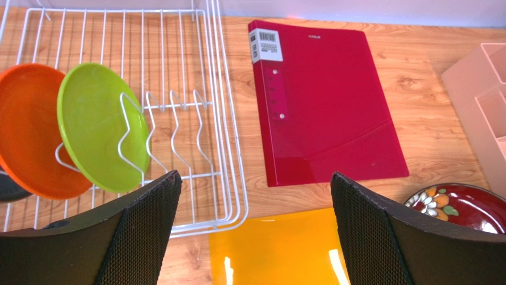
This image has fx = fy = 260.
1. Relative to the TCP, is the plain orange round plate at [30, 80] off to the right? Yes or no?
No
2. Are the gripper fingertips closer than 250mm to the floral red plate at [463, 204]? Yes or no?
No
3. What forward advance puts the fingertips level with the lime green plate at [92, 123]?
~110mm
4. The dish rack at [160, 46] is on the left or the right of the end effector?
Left
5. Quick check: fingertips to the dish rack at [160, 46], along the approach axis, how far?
~332mm
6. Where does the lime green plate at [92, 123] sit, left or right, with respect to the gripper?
Left
